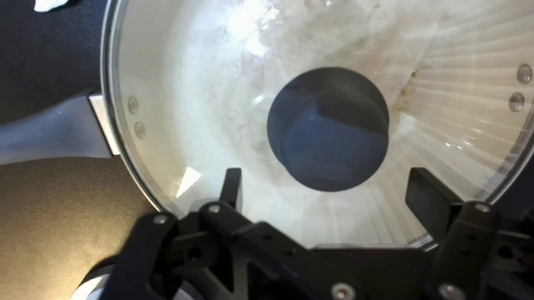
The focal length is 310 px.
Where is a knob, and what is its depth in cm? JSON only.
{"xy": [329, 126], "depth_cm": 14.2}
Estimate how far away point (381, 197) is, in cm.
28.5
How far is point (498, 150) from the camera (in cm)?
20.8
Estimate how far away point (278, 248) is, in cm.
8.7
